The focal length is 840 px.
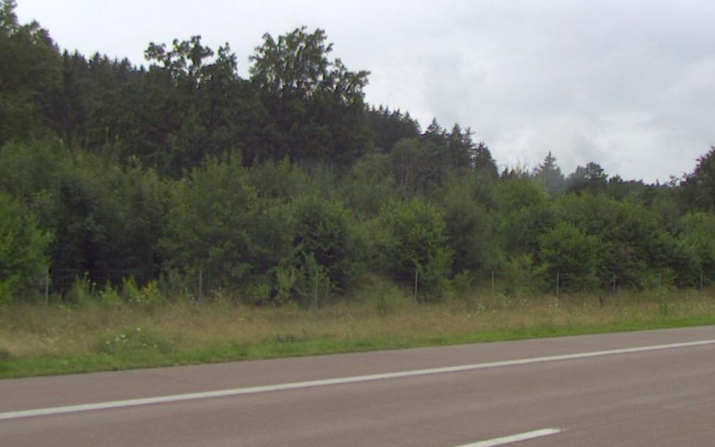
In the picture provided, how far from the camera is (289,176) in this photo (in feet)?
152

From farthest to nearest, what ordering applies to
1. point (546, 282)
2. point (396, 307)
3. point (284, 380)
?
1. point (546, 282)
2. point (396, 307)
3. point (284, 380)

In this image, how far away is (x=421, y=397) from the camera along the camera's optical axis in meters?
9.89

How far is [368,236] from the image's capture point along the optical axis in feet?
122

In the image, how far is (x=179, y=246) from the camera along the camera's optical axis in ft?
110

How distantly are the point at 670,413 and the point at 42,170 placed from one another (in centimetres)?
3381

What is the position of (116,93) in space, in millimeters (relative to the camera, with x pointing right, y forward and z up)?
(-19847, 68730, 10208)

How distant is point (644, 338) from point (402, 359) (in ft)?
25.2

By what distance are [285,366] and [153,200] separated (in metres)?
23.3

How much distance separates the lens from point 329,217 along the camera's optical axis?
35.6 meters

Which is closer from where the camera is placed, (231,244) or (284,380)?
(284,380)

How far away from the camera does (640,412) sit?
9.03 m

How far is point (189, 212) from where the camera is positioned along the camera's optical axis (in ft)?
112

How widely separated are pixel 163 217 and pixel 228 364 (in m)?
22.6

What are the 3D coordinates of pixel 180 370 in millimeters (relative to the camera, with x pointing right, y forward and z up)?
(-2590, 12069, -2071)

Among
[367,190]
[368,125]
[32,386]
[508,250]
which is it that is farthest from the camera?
[368,125]

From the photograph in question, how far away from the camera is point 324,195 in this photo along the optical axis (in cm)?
4473

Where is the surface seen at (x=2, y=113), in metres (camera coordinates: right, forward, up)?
(-25.01, 58.31, 7.45)

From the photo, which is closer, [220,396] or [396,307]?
[220,396]

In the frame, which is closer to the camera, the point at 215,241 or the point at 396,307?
the point at 396,307

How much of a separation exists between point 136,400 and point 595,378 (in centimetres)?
640

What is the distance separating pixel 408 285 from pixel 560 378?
90.1ft

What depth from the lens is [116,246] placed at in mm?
34036
